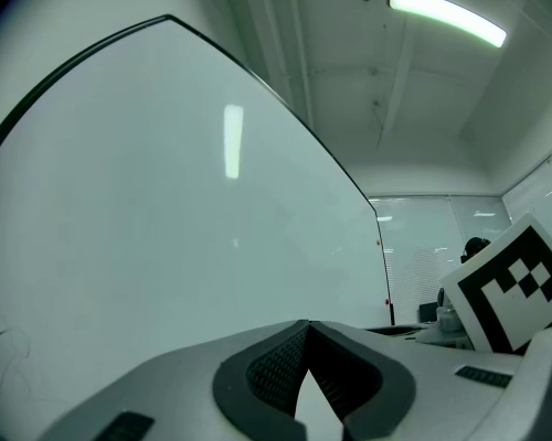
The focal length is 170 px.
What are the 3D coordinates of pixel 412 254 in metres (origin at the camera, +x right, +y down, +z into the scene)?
(1.566, 0.363, 1.505)

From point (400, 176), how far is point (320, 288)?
2.404m

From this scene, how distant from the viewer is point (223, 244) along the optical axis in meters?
0.197

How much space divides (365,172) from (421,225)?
103.2 centimetres

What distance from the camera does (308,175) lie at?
1.313 ft

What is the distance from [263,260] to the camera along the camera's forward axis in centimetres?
22.9

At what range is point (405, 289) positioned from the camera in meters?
1.380

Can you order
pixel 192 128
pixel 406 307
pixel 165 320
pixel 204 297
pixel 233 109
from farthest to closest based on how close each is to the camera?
pixel 406 307, pixel 233 109, pixel 192 128, pixel 204 297, pixel 165 320

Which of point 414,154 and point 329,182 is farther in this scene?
point 414,154

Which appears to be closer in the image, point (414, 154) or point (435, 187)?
point (435, 187)

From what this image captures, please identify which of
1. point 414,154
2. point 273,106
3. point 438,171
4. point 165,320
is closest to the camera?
point 165,320

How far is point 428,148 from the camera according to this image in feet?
6.319

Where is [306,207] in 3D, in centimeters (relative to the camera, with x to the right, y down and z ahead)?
(6.4, -2.8, 35.0)

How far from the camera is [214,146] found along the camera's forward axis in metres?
0.229

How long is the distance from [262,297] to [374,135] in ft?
9.981

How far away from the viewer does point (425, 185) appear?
1740 mm

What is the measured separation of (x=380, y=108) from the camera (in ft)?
6.499

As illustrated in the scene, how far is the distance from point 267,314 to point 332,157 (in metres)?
0.581

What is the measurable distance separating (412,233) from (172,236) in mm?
2253

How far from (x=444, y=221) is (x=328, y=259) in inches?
91.34

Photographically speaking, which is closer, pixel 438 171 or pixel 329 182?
pixel 329 182

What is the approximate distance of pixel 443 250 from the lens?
137.3cm

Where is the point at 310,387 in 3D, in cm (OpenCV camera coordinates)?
(4.5, 27.0, 18.8)
